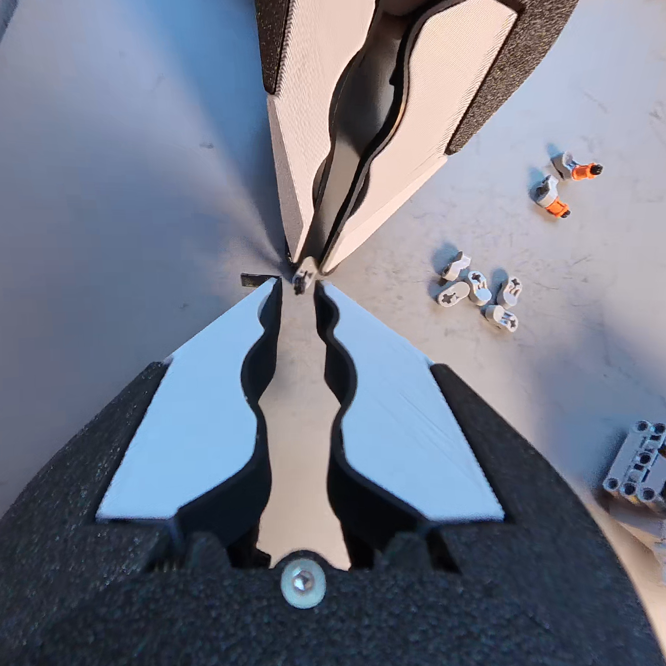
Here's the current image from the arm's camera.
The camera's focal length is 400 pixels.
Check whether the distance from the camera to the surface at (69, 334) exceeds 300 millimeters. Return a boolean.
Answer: False
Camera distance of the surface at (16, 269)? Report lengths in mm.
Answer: 144
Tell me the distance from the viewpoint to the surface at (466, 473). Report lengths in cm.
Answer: 7.3
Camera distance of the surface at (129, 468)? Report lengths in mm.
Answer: 68
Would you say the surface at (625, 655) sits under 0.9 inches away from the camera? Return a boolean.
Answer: False
